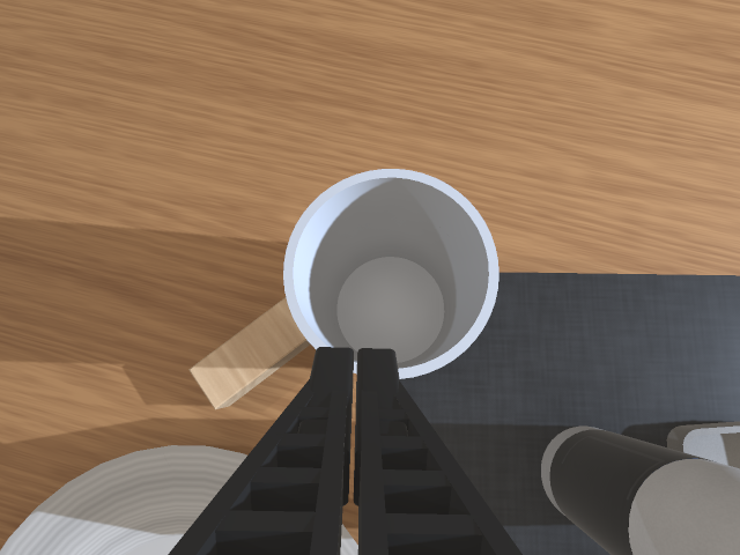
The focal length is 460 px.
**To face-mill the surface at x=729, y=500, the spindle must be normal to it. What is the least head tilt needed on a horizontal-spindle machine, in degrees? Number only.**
21

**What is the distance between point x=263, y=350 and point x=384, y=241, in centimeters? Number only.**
9.1

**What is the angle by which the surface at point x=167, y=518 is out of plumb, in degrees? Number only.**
71

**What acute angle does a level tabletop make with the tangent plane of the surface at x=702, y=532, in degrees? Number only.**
68

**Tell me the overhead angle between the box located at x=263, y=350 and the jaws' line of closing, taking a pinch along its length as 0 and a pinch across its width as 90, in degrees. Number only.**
39

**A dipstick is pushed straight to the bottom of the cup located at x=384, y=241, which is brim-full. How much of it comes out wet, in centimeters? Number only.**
11.2

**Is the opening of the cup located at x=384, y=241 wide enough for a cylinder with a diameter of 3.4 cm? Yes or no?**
yes

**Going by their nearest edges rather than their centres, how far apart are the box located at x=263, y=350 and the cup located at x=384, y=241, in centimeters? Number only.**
0.7

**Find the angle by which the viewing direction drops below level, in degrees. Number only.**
78

